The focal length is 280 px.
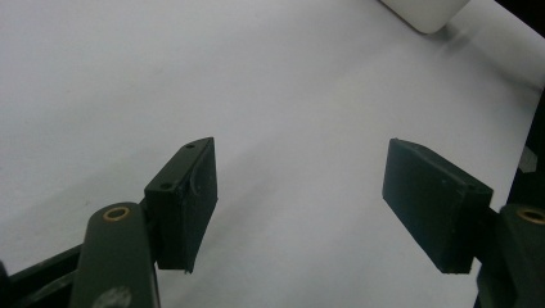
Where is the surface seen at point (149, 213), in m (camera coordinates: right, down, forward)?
(-0.032, 0.015, 0.071)

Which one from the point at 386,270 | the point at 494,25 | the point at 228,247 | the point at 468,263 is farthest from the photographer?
the point at 494,25

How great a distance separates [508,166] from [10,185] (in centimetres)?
35.2

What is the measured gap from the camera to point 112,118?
15.4cm

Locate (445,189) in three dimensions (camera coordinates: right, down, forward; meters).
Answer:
(0.048, 0.010, 0.077)

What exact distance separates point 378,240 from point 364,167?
50 mm

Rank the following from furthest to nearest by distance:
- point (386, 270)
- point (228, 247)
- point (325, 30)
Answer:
1. point (325, 30)
2. point (386, 270)
3. point (228, 247)

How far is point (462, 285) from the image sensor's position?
0.175m

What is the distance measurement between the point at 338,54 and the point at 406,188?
0.593ft

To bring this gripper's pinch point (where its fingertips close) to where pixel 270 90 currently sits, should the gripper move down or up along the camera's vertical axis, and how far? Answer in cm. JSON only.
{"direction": "up", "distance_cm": 4.8}

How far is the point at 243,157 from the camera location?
0.168 metres

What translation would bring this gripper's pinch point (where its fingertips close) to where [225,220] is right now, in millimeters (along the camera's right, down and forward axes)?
(-35, 33, 35)

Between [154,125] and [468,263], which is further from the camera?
[154,125]

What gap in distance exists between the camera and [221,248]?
5.50 inches

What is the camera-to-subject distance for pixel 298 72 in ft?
0.715

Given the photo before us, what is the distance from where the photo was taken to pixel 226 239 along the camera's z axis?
143 millimetres

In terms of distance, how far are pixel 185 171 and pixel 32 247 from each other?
9.2cm

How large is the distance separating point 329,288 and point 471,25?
39.3 centimetres

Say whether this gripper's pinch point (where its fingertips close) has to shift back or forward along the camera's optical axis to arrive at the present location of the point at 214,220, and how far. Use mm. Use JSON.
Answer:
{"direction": "forward", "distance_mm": 34}

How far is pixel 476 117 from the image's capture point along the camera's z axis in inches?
10.57

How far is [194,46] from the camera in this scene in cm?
19.7

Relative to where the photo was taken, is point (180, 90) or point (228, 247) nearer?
point (228, 247)

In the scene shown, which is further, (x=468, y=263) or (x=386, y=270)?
(x=386, y=270)

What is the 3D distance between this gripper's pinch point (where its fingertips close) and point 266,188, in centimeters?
5.6

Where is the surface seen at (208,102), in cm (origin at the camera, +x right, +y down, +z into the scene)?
(-4.1, -3.4, 17.9)

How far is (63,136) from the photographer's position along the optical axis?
5.56 inches

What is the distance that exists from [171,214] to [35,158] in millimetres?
108
